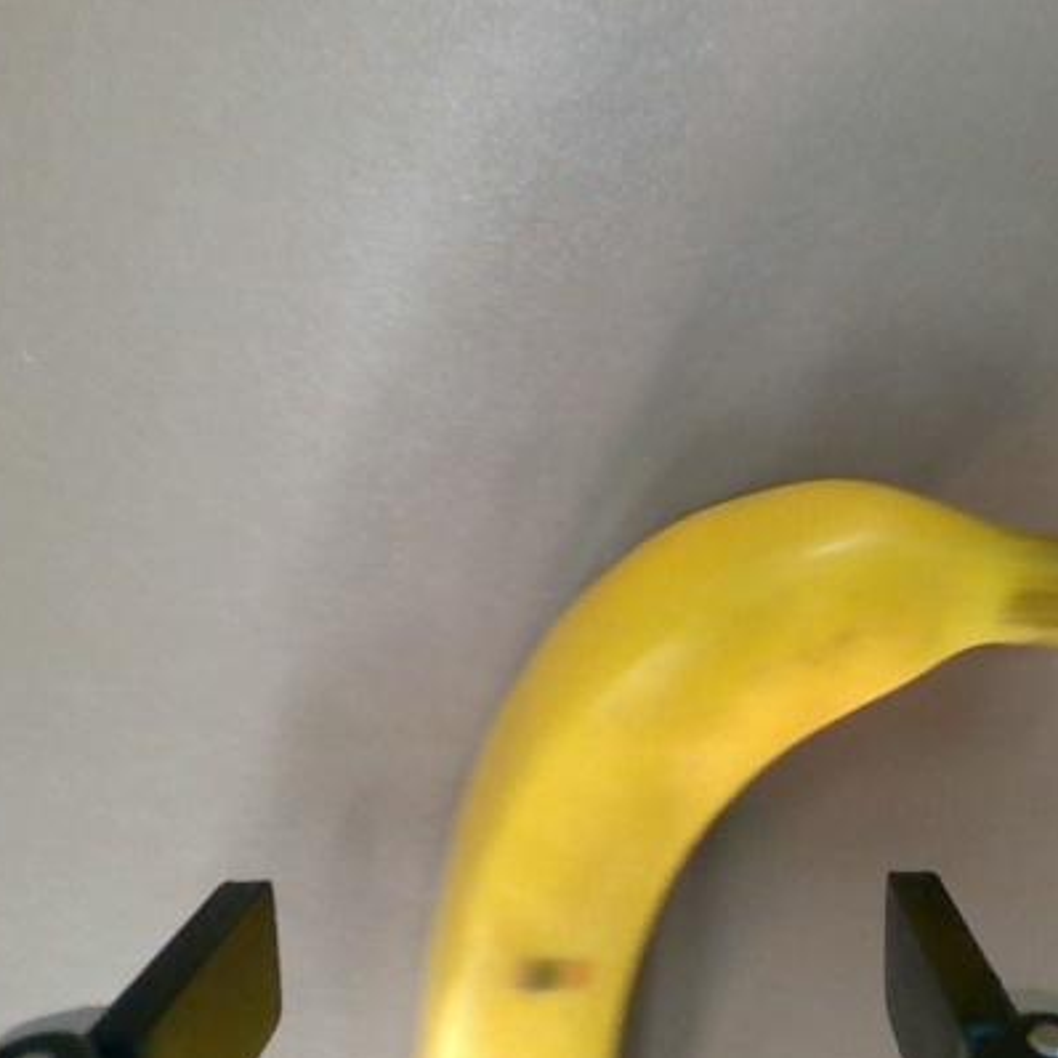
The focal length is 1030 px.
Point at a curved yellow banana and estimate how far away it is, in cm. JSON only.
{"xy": [788, 604], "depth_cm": 14.9}
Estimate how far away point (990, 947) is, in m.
0.195
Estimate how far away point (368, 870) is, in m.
0.188
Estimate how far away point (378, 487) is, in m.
0.177
